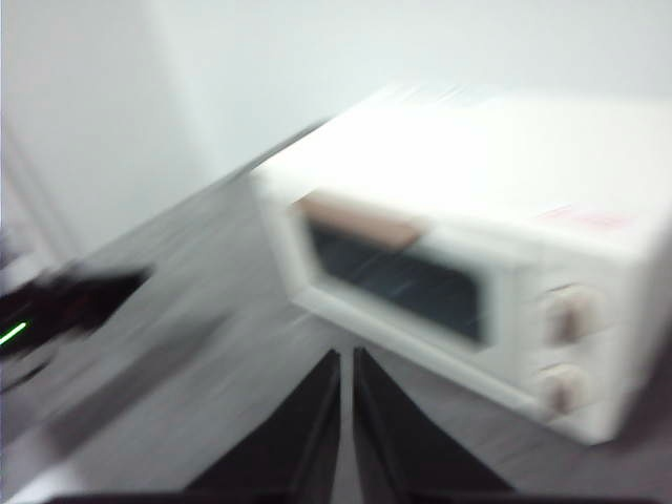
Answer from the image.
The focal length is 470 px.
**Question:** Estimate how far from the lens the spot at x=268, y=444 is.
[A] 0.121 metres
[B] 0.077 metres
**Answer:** [B] 0.077 metres

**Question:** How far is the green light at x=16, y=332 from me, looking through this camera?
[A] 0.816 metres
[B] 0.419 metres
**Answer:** [B] 0.419 metres

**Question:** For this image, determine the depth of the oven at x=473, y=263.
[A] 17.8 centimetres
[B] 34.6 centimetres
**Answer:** [B] 34.6 centimetres

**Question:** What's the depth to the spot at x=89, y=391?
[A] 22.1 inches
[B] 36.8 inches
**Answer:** [A] 22.1 inches

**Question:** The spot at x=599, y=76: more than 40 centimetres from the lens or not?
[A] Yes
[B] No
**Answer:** [A] Yes

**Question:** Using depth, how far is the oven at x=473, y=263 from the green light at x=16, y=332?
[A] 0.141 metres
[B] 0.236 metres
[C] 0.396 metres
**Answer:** [C] 0.396 metres

